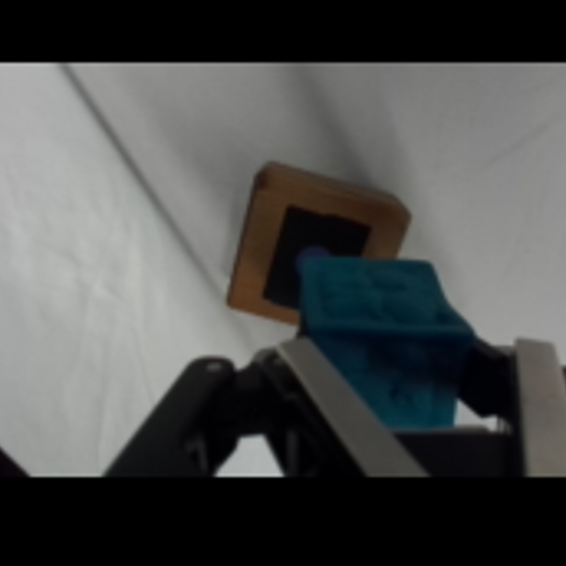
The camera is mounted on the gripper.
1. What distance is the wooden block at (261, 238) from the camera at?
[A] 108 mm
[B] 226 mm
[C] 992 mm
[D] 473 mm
B
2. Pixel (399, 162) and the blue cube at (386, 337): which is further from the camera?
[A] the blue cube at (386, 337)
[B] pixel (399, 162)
B
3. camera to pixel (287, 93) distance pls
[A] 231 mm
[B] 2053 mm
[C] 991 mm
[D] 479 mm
A
